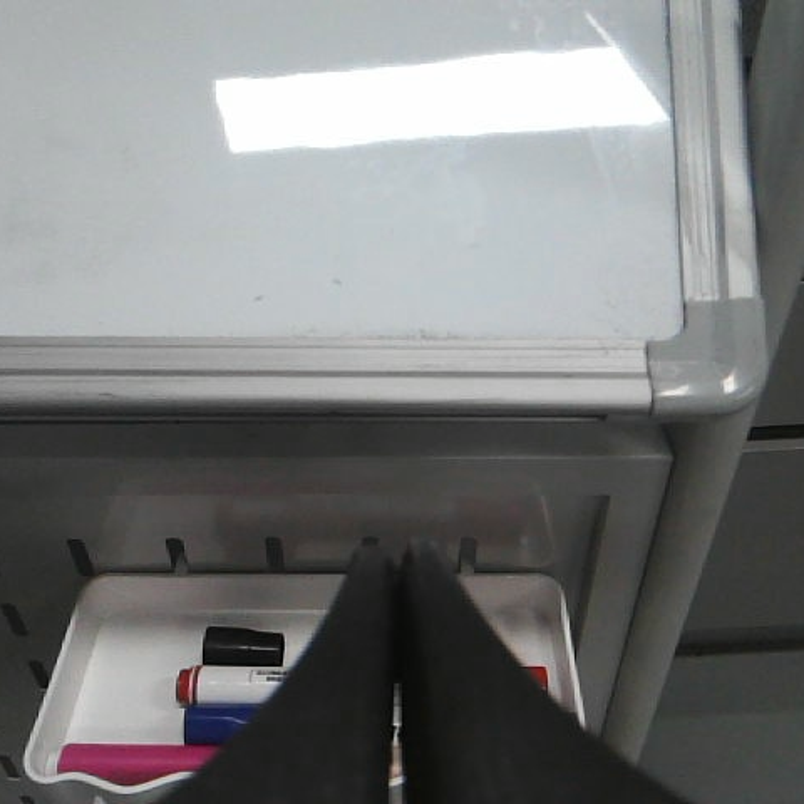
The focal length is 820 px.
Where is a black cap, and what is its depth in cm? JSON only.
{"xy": [228, 645], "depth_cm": 33.7}
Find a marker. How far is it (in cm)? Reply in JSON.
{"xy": [201, 685], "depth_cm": 32.3}
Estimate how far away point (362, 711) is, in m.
0.073
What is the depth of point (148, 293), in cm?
22.8
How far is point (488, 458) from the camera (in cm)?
28.2
